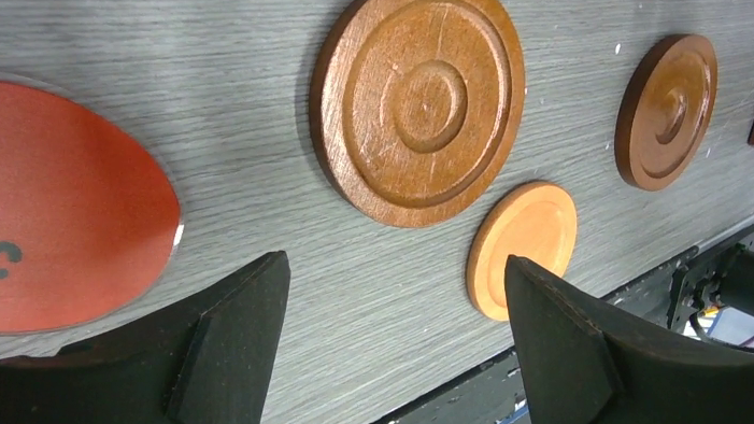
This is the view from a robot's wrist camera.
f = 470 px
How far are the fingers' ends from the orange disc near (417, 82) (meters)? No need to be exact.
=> Approx. 0.08 meters.
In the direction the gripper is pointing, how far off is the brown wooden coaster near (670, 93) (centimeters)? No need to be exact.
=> Approx. 18 centimeters.
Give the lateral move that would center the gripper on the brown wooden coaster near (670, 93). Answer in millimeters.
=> Right 187 millimeters.
